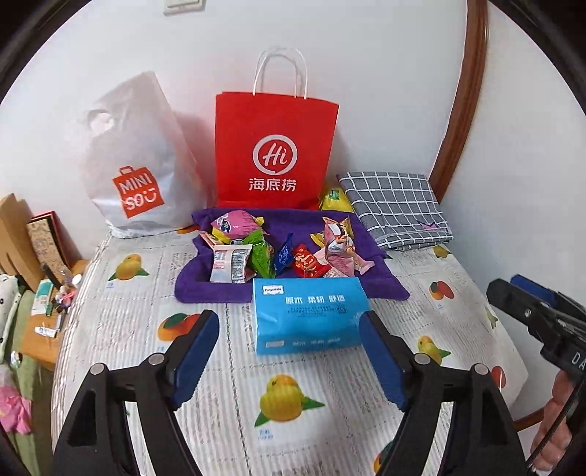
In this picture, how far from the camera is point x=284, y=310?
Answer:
10.3 in
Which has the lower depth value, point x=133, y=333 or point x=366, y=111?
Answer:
point x=133, y=333
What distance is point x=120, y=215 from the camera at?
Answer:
13.7 in
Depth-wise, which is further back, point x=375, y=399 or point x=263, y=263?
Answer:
point x=263, y=263
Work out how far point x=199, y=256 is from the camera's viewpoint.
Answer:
13.3 in
